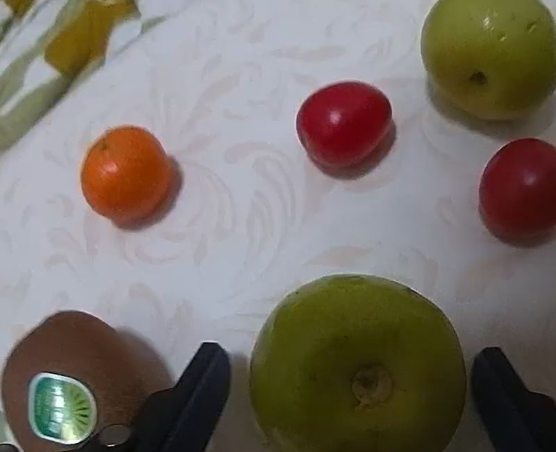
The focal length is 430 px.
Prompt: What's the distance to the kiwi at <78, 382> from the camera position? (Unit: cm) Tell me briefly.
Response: The depth of the kiwi at <78, 382> is 10.1 cm.

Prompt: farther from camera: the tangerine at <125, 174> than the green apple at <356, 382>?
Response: Yes

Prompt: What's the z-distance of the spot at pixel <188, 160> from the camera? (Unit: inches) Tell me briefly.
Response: Seen from the camera, the spot at pixel <188, 160> lies at a depth of 6.8 in.

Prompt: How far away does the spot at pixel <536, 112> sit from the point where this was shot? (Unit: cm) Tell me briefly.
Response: The spot at pixel <536, 112> sits 14.7 cm from the camera.

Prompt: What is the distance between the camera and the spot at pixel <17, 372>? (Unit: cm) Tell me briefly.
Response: Along the camera's viewing axis, the spot at pixel <17, 372> is 10.3 cm out.

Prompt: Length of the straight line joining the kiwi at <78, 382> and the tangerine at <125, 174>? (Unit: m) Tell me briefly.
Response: The Euclidean distance from the kiwi at <78, 382> to the tangerine at <125, 174> measures 0.074 m.

